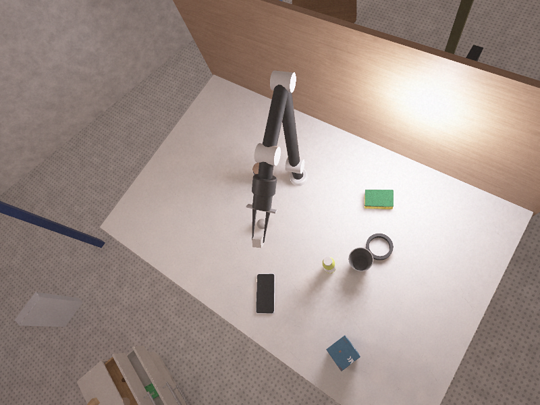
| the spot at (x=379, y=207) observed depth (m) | 1.40 |
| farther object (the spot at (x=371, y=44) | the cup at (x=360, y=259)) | cup at (x=360, y=259) |
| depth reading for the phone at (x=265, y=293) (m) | 1.39 |
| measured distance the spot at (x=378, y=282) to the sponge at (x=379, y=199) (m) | 0.32 |
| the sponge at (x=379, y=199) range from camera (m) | 1.40 |
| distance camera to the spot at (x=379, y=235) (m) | 1.36 |
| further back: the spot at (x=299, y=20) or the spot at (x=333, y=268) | spot at (x=333, y=268) |
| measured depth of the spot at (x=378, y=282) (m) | 1.33 |
